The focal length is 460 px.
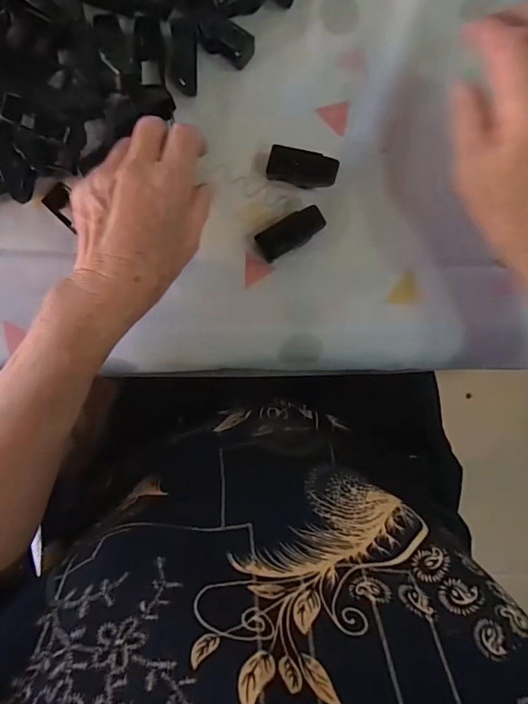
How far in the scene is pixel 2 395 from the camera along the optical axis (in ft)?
0.848

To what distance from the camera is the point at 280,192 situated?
0.345 metres

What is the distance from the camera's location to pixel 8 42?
30.5 cm

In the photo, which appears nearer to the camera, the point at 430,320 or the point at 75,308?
the point at 75,308

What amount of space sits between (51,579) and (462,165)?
0.343m

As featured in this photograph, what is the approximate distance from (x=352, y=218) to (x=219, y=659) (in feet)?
0.937

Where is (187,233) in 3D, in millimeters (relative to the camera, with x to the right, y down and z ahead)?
(-50, -79, 288)

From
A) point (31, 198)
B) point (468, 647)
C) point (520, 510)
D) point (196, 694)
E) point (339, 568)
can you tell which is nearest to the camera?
point (196, 694)

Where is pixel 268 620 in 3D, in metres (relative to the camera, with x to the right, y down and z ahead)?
(0.001, 0.127, 0.234)

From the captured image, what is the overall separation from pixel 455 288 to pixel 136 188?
23.7 centimetres

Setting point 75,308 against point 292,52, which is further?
point 292,52

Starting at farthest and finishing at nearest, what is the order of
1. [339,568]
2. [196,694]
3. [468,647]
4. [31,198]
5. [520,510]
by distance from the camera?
1. [520,510]
2. [31,198]
3. [339,568]
4. [468,647]
5. [196,694]

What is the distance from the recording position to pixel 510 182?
0.874ft

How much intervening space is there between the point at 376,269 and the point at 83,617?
28.8 cm

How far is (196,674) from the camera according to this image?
0.654ft

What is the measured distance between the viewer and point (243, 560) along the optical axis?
0.270m

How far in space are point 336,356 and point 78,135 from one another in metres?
0.263

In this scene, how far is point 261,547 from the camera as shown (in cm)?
27.9

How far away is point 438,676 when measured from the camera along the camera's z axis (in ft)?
0.727

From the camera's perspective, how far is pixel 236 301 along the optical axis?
36.5 centimetres

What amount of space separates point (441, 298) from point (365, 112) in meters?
0.150

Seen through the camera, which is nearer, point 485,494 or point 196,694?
point 196,694

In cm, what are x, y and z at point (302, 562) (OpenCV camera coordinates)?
(2.0, 11.6, 27.2)
